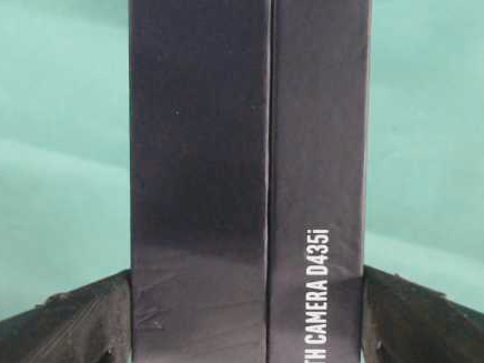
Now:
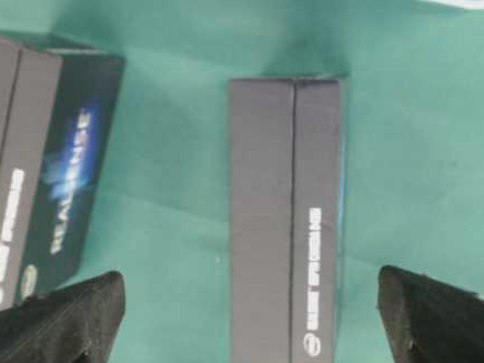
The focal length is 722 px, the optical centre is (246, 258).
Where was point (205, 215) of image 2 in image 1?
hidden
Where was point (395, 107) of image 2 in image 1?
hidden
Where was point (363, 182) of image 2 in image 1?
hidden
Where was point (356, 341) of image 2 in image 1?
hidden
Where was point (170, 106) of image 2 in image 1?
hidden
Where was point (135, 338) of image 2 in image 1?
hidden
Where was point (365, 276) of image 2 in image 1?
hidden
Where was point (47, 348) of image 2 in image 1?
on the gripper
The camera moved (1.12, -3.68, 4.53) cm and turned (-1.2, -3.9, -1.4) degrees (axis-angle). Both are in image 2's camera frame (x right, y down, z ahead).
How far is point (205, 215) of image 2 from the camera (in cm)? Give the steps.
Match in image 1: hidden, so can't triangulate
Depth by eye ≈ 43.6 cm
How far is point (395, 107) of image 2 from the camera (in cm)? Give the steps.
Match in image 1: hidden, so can't triangulate
Depth by eye ≈ 40.2 cm
